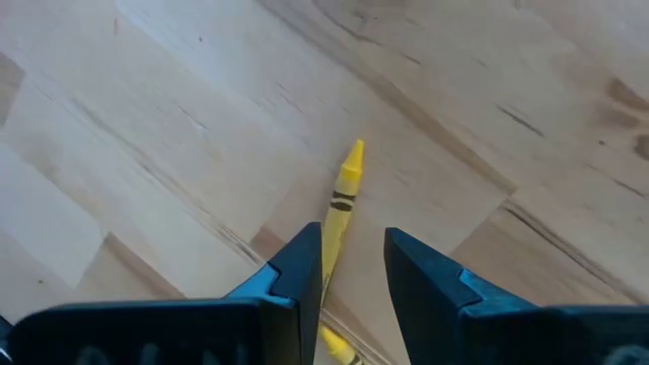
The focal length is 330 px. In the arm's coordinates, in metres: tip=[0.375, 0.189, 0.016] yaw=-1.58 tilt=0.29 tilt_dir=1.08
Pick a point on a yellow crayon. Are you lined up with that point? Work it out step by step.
Yellow crayon: pixel (347, 188)
Where the gripper would land: (371, 217)
Error right in the image: about -0.009 m
Error up in the image: about 0.012 m
Image right, in the arm's axes = (cos(yaw), sin(yaw)) = (cos(-1.58), sin(-1.58)) = (-0.009, -1.000)
Image up, in the arm's axes = (-sin(yaw), cos(yaw)) = (1.000, -0.009)
Move = error right * image right + error up * image up = -0.009 * (-0.009, -1.000) + 0.012 * (1.000, -0.009) = (0.012, 0.009) m
Target = tip + move = (0.375, 0.189) + (0.012, 0.009) = (0.387, 0.198) m
Length of the move = sqrt(0.012^2 + 0.009^2) = 0.015 m
Lined up (within 0.02 m)? 0.015 < 0.02, so yes
